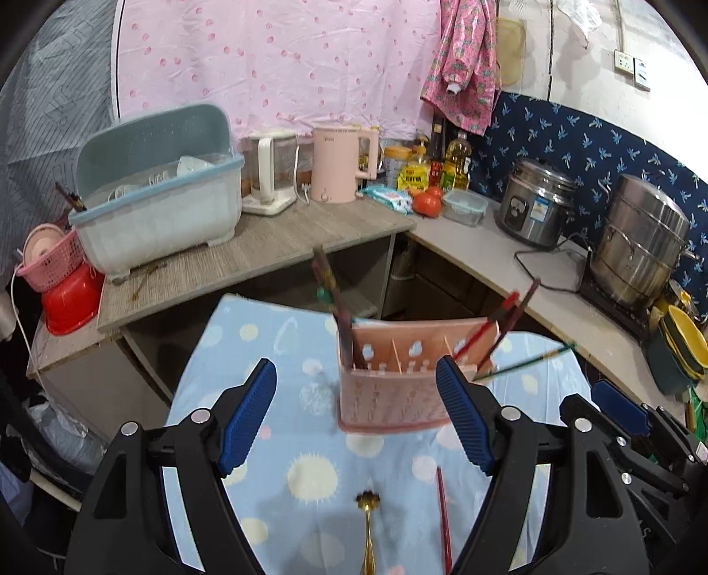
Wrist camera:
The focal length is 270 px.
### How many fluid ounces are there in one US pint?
There are 16 US fluid ounces in one US pint.

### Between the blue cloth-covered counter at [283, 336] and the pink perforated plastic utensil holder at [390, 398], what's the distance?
230 millimeters

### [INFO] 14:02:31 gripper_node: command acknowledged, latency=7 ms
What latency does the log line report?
7 ms

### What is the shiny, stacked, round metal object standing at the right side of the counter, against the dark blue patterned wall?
It is a stainless steel steamer pot.

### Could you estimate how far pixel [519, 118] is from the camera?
789 millimeters

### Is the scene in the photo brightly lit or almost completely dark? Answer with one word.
Bright

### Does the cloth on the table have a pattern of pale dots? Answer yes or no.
Yes

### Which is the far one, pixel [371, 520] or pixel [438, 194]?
Pixel [438, 194]

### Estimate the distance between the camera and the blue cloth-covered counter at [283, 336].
434 millimeters

